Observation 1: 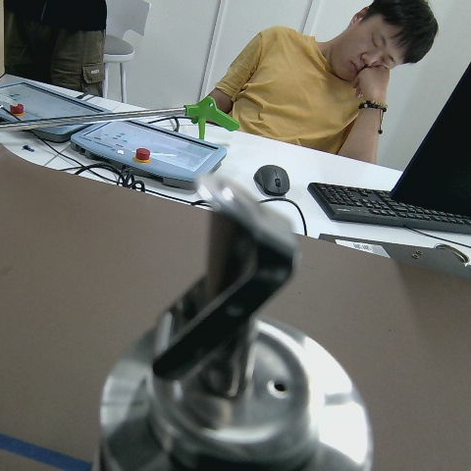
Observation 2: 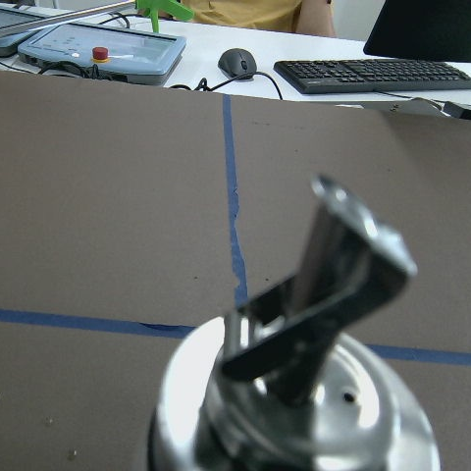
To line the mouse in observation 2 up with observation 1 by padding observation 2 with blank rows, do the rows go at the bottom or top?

top

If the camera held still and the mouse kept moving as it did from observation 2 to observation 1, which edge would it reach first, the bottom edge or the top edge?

the bottom edge

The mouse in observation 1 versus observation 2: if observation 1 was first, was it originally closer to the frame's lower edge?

yes

